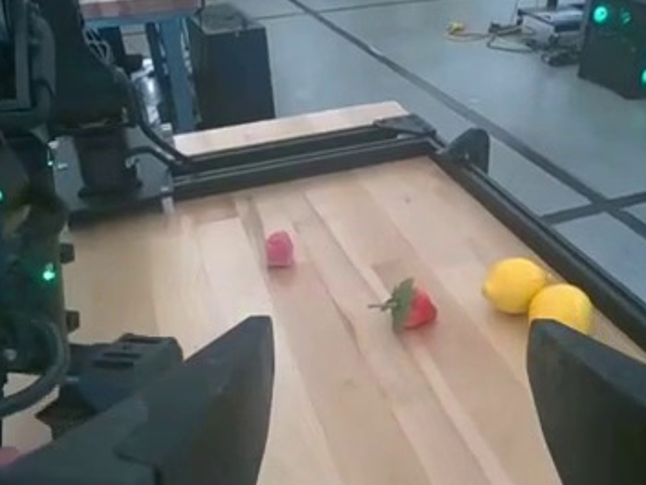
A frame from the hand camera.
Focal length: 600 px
1. Give me the range from the camera to the surface at (359, 463). (in cm)
Approximately 35.5 cm.
2. Pick the farther one: the surface at (412, 101) or the surface at (35, 198).
The surface at (412, 101).
3. Report the depth value at the surface at (251, 90). (in cm)
Approximately 290.6 cm.
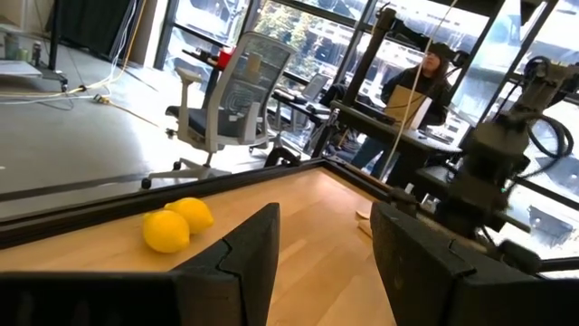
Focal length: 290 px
4. Give me the range from the camera to the surface at (45, 152). (in cm)
Approximately 183.4 cm.
5. Pick the farther one: the surface at (438, 251) or the surface at (15, 178).
The surface at (15, 178).
6. Report the depth value at the surface at (245, 127). (in cm)
Approximately 178.3 cm.
